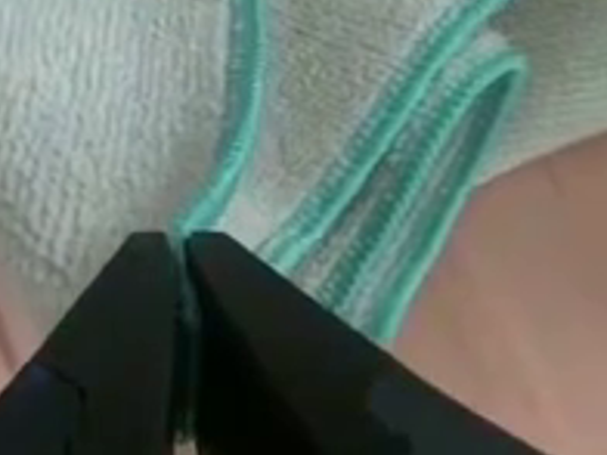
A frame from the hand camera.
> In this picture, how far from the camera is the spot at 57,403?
It's 6.7 centimeters away.
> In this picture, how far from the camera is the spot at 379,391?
It's 7.4 centimeters away.
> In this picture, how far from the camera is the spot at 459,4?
It's 21.1 centimeters away.
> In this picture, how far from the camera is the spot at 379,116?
It's 20.2 centimeters away.
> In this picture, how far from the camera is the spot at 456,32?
It's 20.8 centimeters away.
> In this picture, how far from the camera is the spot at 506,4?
It's 21.6 centimeters away.
